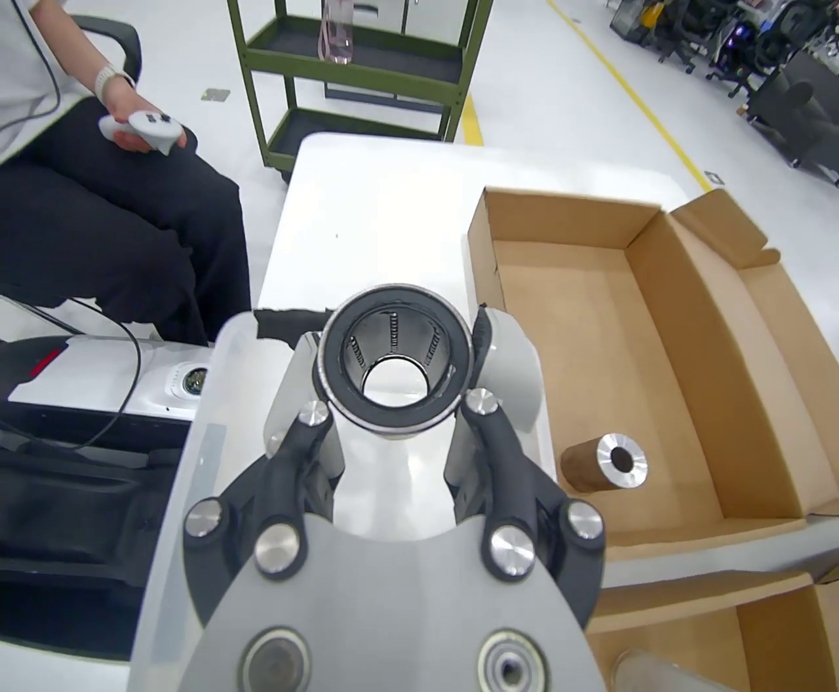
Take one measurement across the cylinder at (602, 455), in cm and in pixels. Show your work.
Real size ≈ 3.7 cm
Edge pixels: (600, 436), (606, 489)
Size in pixels = sqrt((606 - 600)^2 + (489 - 436)^2) = 53 px
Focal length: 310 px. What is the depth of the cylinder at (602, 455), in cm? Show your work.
Distance from the camera = focal length * real size / size in pixels = 310 * 3.7 / 53 = 21.6 cm
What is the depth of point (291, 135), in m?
1.21
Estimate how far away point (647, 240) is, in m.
0.35
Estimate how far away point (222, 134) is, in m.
1.36
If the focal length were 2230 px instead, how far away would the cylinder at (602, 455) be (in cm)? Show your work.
Distance from the camera = focal length * real size / size in pixels = 2230 * 3.7 / 53 = 155.7 cm
